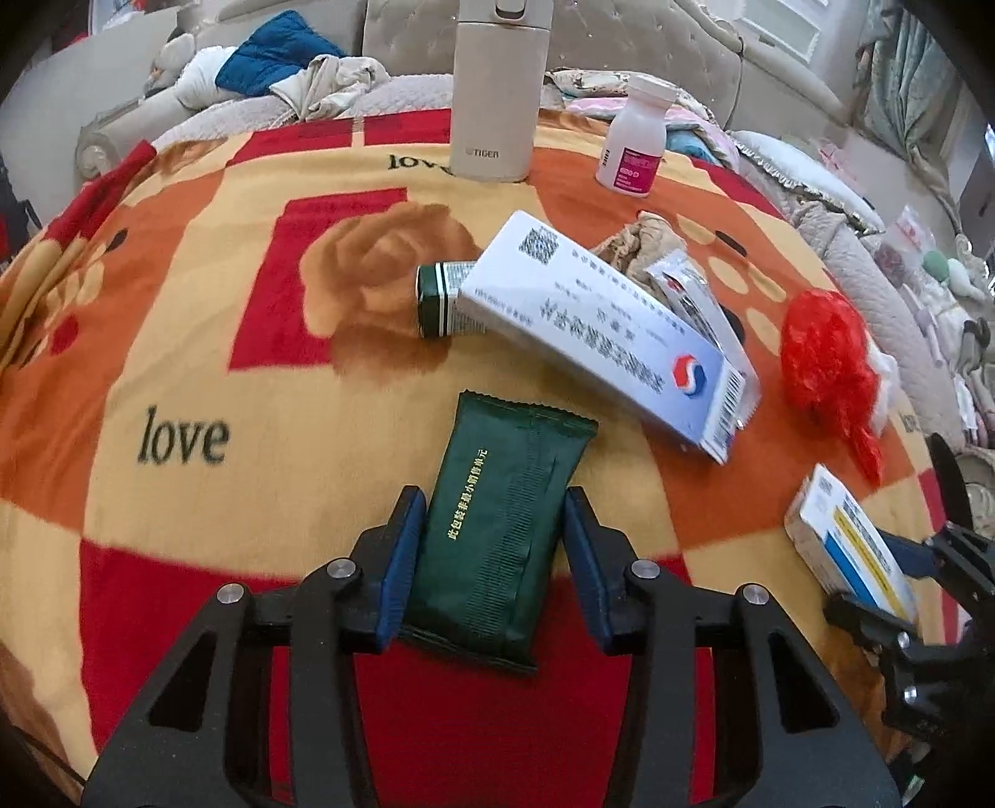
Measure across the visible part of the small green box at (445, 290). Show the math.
True span ~ 3.2 cm
Opposite edges: (442, 261), (452, 336)
Span in the image = sqrt((452 - 442)**2 + (336 - 261)**2) = 76 px
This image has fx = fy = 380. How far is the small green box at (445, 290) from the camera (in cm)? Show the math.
Distance from the camera = focal length * true span / span in the image = 380 * 3.2 / 76 = 16.0 cm
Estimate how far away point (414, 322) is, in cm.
16.6
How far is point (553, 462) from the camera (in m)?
0.120
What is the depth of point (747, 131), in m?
1.027
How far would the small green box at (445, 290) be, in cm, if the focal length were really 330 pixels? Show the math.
Distance from the camera = focal length * true span / span in the image = 330 * 3.2 / 76 = 13.9 cm
